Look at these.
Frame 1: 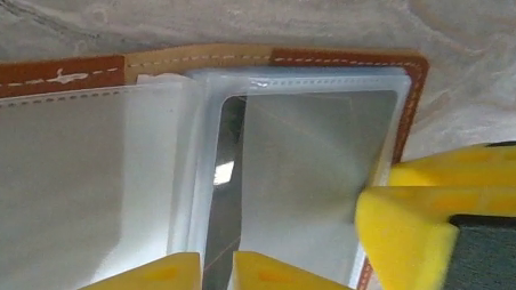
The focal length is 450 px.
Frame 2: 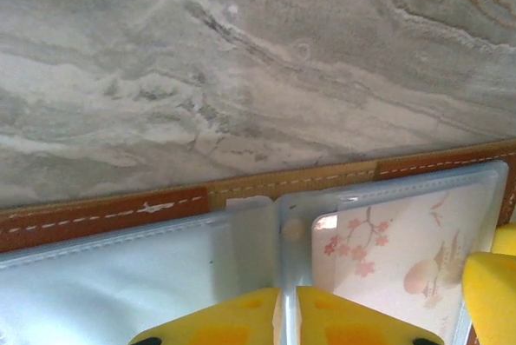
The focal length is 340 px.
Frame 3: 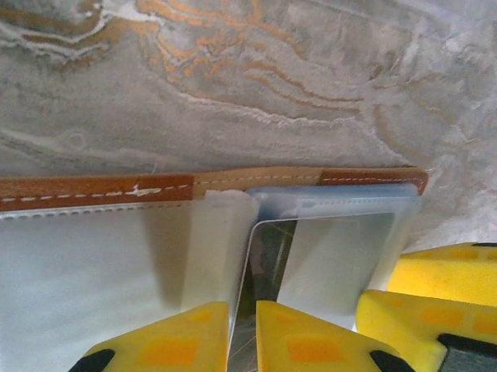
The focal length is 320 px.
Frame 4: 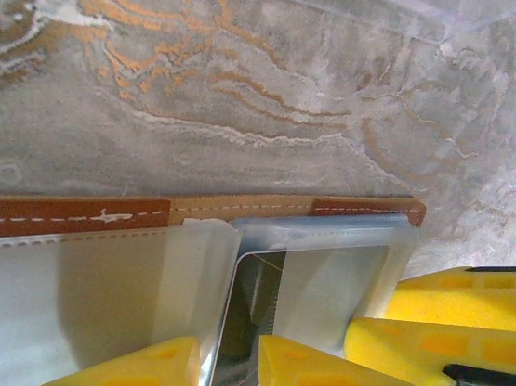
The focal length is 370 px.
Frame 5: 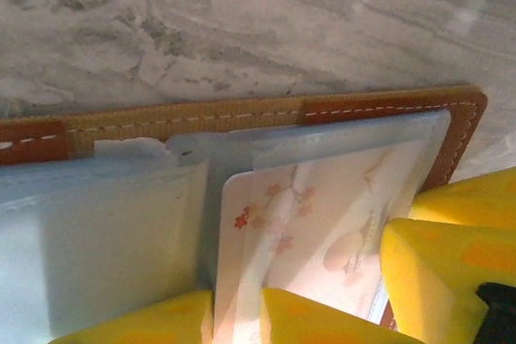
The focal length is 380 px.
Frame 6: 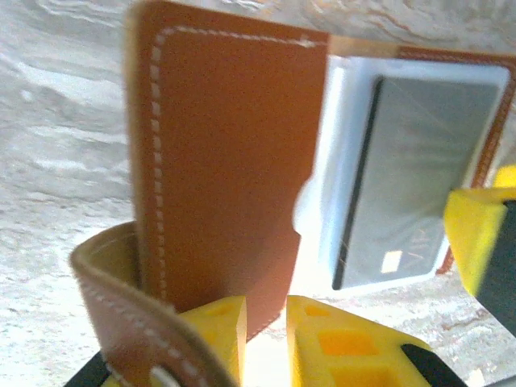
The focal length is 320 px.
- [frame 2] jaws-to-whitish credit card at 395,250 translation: 1.2 inches right / 0.4 inches up / 0.4 inches forward
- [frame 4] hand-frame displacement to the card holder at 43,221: 1.3 inches left / 1.7 inches up / 0.4 inches back
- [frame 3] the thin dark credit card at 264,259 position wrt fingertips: 0.2 inches right / 0.7 inches up / 0.2 inches forward
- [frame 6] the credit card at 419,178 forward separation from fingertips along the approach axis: 1.7 inches
